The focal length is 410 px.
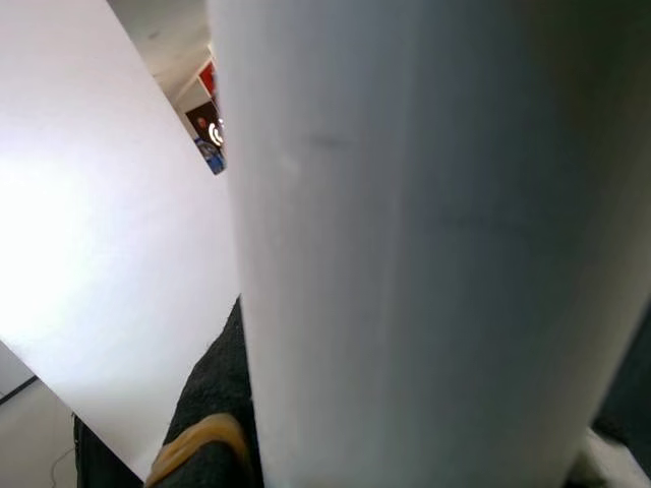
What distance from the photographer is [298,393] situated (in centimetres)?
6.7

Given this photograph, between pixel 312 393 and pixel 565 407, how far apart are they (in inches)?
1.53

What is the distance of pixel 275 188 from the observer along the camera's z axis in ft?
0.164

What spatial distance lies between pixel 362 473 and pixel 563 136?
0.061 metres

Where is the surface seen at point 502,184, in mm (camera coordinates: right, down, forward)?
(20, -6, 45)

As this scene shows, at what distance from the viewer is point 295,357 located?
6.4cm

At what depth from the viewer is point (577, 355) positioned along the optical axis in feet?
0.181

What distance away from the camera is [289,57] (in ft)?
0.150

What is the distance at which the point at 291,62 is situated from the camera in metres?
0.046

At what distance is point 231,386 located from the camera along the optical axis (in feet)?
0.228

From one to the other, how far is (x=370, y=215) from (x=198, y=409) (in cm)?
4.3

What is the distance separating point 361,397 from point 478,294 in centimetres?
2.6

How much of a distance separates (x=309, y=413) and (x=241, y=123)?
4.7cm

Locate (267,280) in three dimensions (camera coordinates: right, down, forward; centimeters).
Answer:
(-0.8, 0.6, 5.7)

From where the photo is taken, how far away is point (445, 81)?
0.043 metres

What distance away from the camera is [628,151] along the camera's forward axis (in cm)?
4.2

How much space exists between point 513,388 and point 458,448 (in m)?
0.016

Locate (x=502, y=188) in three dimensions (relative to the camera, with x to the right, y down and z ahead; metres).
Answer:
(0.020, -0.006, 0.046)
